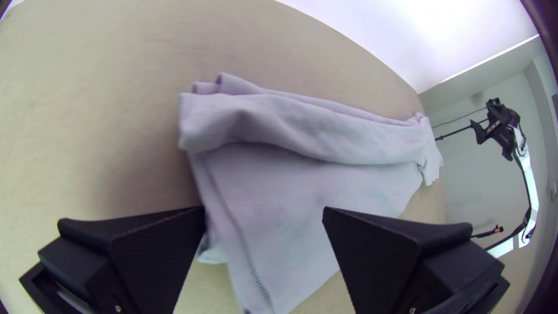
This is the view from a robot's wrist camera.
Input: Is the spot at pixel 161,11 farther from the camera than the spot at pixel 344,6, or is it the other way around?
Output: The spot at pixel 344,6.
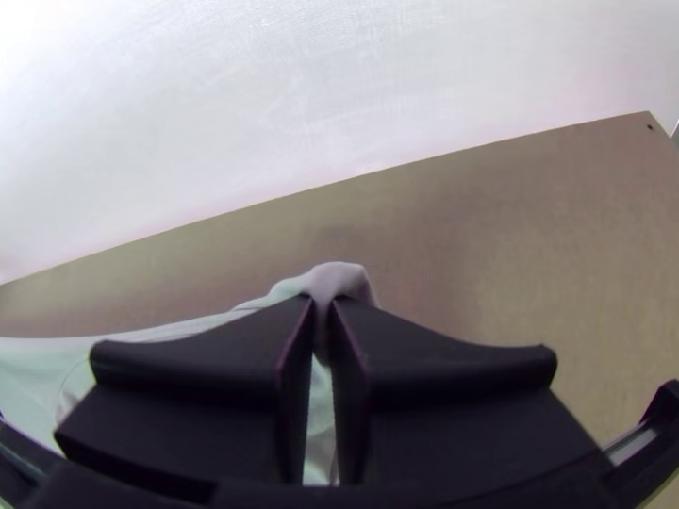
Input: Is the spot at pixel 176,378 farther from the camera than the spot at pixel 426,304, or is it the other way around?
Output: The spot at pixel 426,304.
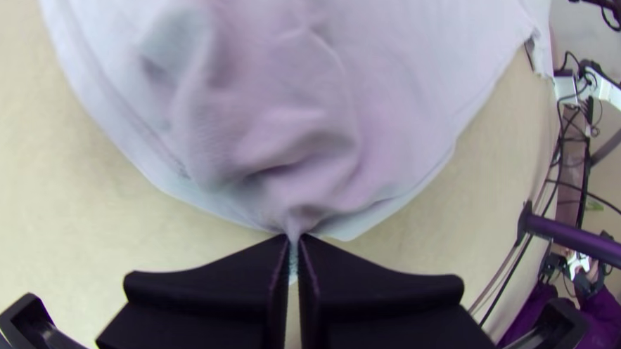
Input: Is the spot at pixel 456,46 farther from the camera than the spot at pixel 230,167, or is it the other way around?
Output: The spot at pixel 456,46.
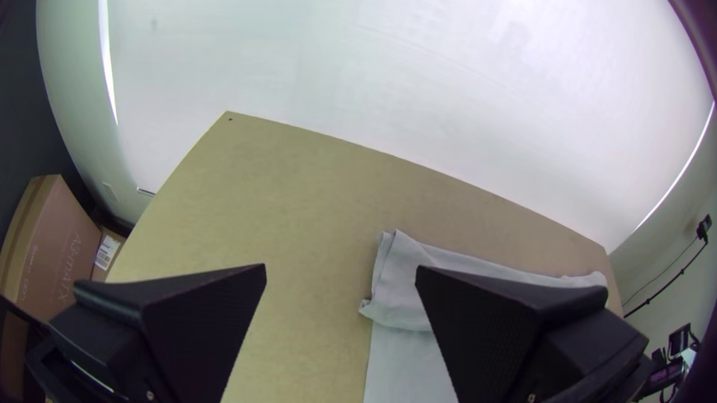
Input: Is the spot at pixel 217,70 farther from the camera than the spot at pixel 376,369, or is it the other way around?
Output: The spot at pixel 217,70.
